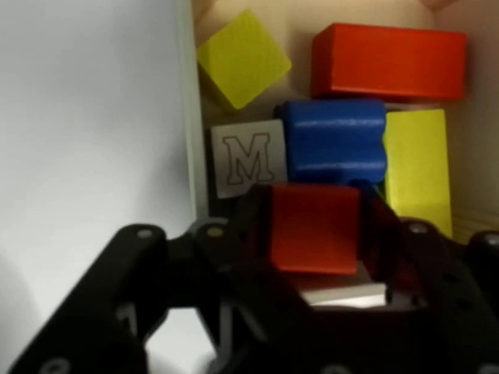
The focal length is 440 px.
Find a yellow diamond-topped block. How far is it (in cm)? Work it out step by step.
Location: (243, 60)
Edge pixels: (206, 88), (272, 36)
Apparent span = sqrt((272 - 206)**2 + (88 - 36)**2) = 84 px
Actual span ~ 3.6 cm
Distance from the camera = focal length * actual span / apparent span = 440 * 3.6 / 84 = 18.9 cm
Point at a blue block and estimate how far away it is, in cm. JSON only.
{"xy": [335, 141], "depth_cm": 18.6}
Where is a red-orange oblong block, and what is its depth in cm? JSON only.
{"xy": [390, 62], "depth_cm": 19.0}
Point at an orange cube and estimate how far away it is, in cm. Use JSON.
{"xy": [315, 228], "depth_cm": 15.5}
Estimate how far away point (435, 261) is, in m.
0.10
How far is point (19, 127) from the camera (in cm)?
20.4
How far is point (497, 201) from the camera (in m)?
0.18
